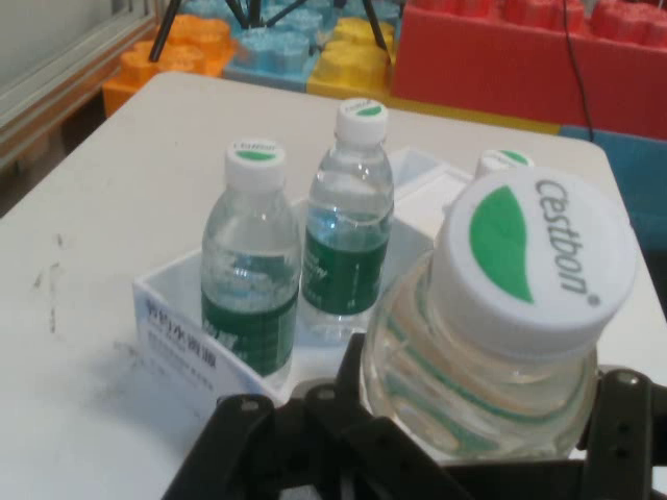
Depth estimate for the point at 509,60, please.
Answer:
approx. 1.040 meters
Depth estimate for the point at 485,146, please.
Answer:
approx. 0.786 meters
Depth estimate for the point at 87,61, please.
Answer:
approx. 0.972 meters
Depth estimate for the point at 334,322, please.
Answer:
approx. 0.471 meters
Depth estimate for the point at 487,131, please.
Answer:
approx. 0.821 meters
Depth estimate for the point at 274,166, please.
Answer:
approx. 0.334 meters
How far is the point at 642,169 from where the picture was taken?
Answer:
approx. 1.118 meters
